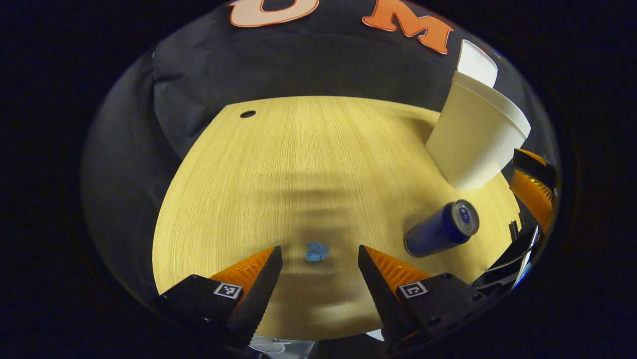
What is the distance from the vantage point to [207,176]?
0.862ft

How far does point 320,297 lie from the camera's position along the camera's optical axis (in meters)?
0.145

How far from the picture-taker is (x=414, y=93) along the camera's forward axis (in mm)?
483

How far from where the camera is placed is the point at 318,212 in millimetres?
222

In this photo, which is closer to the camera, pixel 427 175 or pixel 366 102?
pixel 427 175

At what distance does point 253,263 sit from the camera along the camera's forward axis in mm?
112

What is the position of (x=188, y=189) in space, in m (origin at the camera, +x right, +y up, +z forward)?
(-0.258, -0.014, 0.241)

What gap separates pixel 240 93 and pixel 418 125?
0.653 metres

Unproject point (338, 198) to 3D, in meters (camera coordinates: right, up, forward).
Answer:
(0.030, -0.027, 0.237)

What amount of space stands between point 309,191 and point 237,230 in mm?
128

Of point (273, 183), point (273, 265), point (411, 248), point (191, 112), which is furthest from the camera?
point (191, 112)

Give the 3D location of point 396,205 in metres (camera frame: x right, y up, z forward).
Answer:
(0.125, -0.040, 0.229)

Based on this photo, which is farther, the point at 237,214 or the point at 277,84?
the point at 277,84

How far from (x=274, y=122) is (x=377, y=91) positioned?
44.4cm

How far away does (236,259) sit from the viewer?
171 millimetres

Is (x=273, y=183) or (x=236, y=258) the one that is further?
(x=273, y=183)

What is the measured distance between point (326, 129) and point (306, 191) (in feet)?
0.642

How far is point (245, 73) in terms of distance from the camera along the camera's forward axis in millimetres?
400

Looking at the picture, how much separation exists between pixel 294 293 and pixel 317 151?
0.893 ft

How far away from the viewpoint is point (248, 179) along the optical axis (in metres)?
0.258

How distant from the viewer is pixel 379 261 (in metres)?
0.114

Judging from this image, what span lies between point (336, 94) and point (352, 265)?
2.021ft

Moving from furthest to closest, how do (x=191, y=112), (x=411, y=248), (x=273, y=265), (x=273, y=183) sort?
(x=191, y=112) → (x=273, y=183) → (x=411, y=248) → (x=273, y=265)
